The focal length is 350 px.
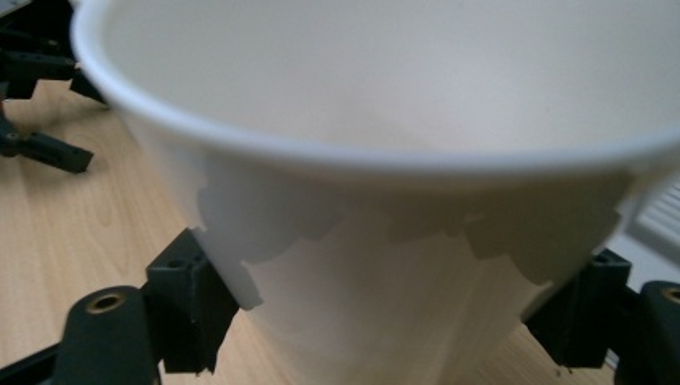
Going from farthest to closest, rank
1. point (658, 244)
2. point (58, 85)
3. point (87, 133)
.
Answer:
point (58, 85), point (87, 133), point (658, 244)

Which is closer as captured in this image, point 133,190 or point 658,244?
point 658,244

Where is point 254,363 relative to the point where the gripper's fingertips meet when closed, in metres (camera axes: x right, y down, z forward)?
(-0.054, 0.085, 0.073)

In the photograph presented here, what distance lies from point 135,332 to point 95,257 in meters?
0.217

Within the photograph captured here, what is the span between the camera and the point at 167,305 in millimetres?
69

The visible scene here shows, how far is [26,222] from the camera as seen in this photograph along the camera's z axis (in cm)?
25.0

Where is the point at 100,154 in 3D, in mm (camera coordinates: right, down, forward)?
(-204, -32, 295)

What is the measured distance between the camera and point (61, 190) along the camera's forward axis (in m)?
0.270

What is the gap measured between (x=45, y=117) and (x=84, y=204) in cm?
14.1

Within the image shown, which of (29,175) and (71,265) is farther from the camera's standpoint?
(29,175)

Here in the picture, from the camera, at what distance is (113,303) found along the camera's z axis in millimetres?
65

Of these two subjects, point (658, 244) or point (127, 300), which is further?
point (658, 244)

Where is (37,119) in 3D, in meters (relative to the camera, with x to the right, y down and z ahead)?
(-0.288, -0.069, 0.330)

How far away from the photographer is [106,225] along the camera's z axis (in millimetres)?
246

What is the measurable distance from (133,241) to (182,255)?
7.77 inches

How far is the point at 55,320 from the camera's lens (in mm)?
203

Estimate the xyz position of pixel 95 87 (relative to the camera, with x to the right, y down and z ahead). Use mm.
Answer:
(-229, -98, 325)

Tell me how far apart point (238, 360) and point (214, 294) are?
133mm

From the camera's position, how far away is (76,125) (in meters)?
0.323

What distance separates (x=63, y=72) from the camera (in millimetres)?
301

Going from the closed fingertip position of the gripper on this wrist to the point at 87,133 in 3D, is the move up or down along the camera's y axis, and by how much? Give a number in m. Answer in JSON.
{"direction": "up", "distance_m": 0.060}

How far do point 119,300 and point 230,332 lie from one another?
0.146 meters

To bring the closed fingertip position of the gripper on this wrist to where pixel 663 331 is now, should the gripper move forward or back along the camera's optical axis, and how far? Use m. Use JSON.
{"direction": "back", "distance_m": 0.056}

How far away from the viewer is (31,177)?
28.0 centimetres

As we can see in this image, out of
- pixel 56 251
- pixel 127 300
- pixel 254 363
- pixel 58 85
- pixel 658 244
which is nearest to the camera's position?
pixel 127 300

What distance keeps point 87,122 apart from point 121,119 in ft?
0.104

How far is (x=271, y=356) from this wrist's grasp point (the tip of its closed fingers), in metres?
0.120
